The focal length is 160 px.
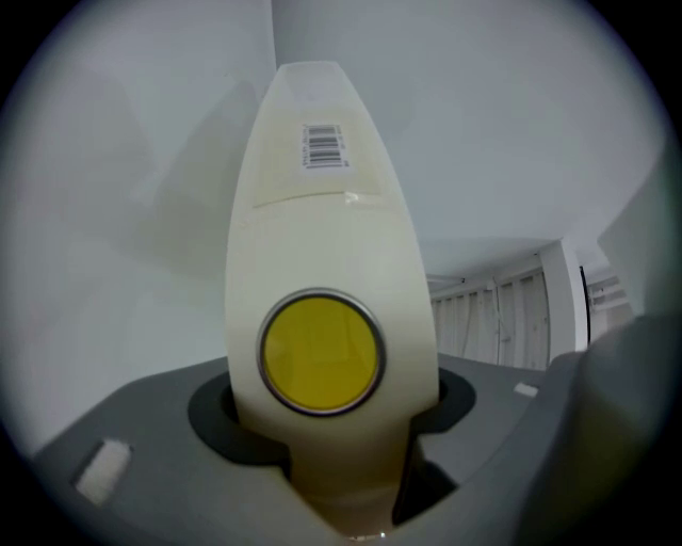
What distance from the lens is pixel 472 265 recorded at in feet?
3.931

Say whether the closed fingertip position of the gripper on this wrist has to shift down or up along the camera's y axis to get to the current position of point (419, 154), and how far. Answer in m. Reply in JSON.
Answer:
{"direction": "up", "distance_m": 0.434}

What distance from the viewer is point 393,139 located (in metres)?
0.394

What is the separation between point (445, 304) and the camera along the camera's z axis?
2.133 m

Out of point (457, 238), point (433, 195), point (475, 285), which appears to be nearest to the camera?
point (433, 195)

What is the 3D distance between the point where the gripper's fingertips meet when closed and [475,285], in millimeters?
1932

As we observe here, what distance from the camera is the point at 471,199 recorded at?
0.551 meters

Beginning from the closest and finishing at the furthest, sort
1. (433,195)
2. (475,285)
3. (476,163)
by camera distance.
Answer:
(476,163)
(433,195)
(475,285)

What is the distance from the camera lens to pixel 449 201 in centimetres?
59.2

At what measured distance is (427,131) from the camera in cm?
34.5

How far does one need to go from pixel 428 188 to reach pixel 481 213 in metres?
0.336

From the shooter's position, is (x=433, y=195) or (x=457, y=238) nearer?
(x=433, y=195)

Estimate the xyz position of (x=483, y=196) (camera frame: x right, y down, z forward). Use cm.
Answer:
(60.1, -31.5, 51.3)

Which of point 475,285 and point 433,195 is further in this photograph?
point 475,285

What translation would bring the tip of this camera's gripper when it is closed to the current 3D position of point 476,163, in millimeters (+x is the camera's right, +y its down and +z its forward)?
(456, -422, 280)

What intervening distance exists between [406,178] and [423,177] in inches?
2.53

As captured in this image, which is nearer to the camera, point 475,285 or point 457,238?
point 457,238

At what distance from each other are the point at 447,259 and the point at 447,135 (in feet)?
3.464

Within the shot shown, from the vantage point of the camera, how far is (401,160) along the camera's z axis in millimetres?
462

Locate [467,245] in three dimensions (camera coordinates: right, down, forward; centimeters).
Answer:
(85.0, -17.1, 91.7)

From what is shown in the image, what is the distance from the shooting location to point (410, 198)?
631mm

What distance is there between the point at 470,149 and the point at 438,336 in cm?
254.9

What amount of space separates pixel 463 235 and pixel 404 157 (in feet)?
2.147

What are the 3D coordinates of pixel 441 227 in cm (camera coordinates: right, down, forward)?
(55.4, -24.0, 78.8)

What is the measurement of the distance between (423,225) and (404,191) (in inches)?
11.34

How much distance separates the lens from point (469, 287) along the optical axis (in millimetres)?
1508
